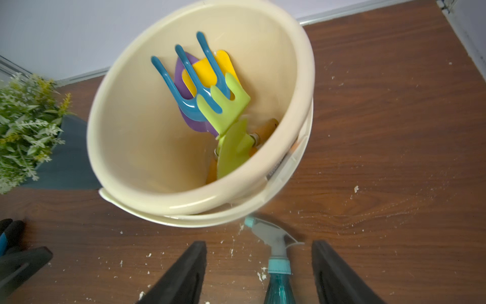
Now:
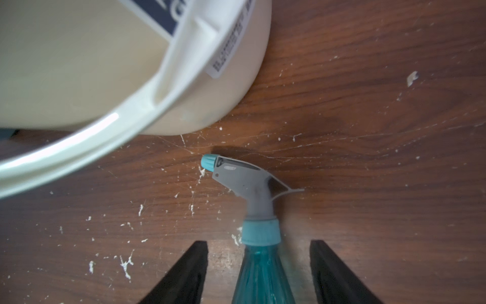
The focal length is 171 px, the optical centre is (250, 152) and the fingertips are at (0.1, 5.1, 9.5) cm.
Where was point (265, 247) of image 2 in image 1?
[283, 274]
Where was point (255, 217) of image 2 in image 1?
[276, 256]
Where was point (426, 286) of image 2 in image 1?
out of view
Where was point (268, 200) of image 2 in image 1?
[284, 247]
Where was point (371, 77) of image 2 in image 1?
[337, 185]
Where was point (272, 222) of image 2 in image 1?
[287, 260]
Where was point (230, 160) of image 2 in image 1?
[262, 221]
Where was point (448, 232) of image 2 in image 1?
[382, 276]
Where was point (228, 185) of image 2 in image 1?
[260, 236]
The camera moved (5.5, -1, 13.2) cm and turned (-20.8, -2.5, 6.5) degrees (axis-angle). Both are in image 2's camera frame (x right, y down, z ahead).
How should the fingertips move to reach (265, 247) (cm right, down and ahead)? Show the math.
In image 1: (283, 274)
Lens distortion: small
With the camera's turn undone = (283, 274) rotated by (20.8, 2.5, -6.5) degrees = (294, 194)
Shift in y = 194 − 247 = -53 px
Pixels from centre = 194 − 152 = 42 px
Depth = (focal length × move down − pixels from centre × move ahead) / shift = (171 × (-1) − 42 × 13.2) / (-53) = (-171 − 554.4) / (-53) = -725.4 / (-53) = 13.7 cm
Right of the camera ≈ 1.2 cm
Down from the camera ≈ 7.1 cm
From the fingertips = (right, down, depth) − fingertips = (1.2, 7.1, 13.7) − (0.1, 5.1, 9.5) = (1.1, 2.0, 4.2) cm
If I closed now, would that point be between the fingertips? no
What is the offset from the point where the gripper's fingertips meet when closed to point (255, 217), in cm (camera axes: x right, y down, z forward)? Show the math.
In image 1: (276, 256)
Lens distortion: small, but non-square pixels can throw off triangulation
Estimated depth ≈ 13.9 cm
Right of the camera ≈ 0.4 cm
Down from the camera ≈ 5.0 cm
From the fingertips = (right, down, depth) − fingertips = (0.4, 5.0, 13.9) − (0.1, 5.1, 9.5) = (0.3, -0.1, 4.4) cm
If I closed now, would that point be between the fingertips? no
